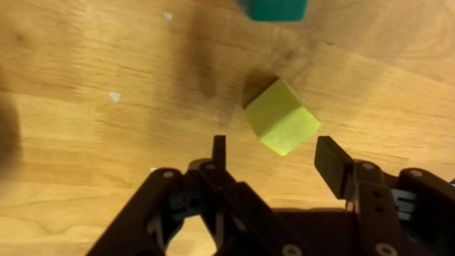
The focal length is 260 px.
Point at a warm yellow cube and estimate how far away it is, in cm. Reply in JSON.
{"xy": [283, 123], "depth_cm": 15.5}
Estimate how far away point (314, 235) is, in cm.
8.3
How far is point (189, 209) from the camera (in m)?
0.116
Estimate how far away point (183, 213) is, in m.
0.116
